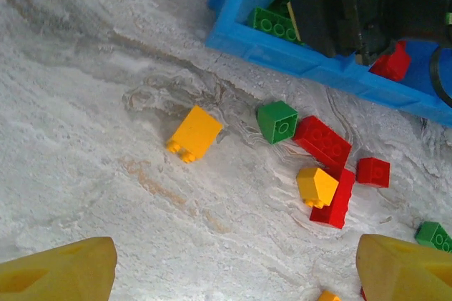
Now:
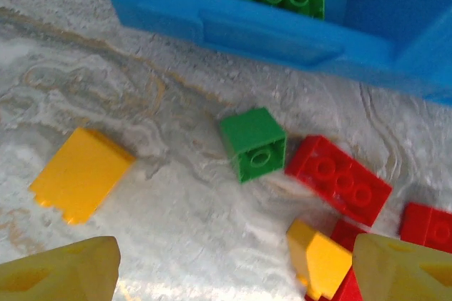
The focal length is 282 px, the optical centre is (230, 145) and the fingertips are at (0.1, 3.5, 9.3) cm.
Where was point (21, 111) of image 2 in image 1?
[144, 100]
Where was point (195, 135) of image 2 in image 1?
[242, 117]
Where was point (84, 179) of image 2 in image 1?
[200, 133]
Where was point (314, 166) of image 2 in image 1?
[311, 133]
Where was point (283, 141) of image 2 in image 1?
[296, 117]
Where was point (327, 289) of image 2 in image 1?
[326, 201]
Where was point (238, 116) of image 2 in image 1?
[265, 106]
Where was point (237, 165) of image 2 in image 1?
[273, 130]
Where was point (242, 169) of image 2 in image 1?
[274, 133]
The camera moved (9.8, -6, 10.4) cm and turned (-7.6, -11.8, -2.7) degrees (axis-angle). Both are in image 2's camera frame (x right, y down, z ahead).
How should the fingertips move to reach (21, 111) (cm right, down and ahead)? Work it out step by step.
In image 1: (144, 100)
Lens distortion: small
Without the rotation = (144, 100) rotated by (7.6, 11.8, 2.7) degrees = (206, 60)
Disparity in x = 206 − 21 = 185 px
Pixels from centre = 206 − 230 = -24 px
Depth = (focal length × move right − pixels from centre × move ahead) ÷ disparity = (282 × 9.8 − (-24) × 10.4) ÷ 185 = (2763.6 − (-249.6)) ÷ 185 = 3013.2 ÷ 185 = 16.3 cm
Right of the camera ≈ -12.3 cm
Down from the camera ≈ -2.0 cm
Offset = (right, down, depth) − fingertips = (-12.3, -2.0, 16.3) − (0.1, 3.5, 9.3) = (-12.4, -5.5, 7.0) cm
Between the fingers? no
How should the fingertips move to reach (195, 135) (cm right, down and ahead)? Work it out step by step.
In image 1: (242, 117)
Lens distortion: small
Without the rotation = (242, 117) rotated by (7.6, 11.8, 2.7) degrees = (305, 79)
Disparity in x = 305 − 195 = 110 px
Pixels from centre = 305 − 230 = 75 px
Depth = (focal length × move right − pixels from centre × move ahead) ÷ disparity = (282 × 9.8 − 75 × 10.4) ÷ 110 = (2763.6 − 780) ÷ 110 = 1983.6 ÷ 110 = 18.0 cm
Right of the camera = (x − centre x) × depth ÷ focal length = (195 − 230) × 18.0 ÷ 282 = -2.2 cm
Down from the camera = (y − centre y) × depth ÷ focal length = (135 − 145) × 18.0 ÷ 282 = -0.6 cm
Offset = (right, down, depth) − fingertips = (-2.2, -0.6, 18.0) − (0.1, 3.5, 9.3) = (-2.3, -4.1, 8.7) cm
Between the fingers? no
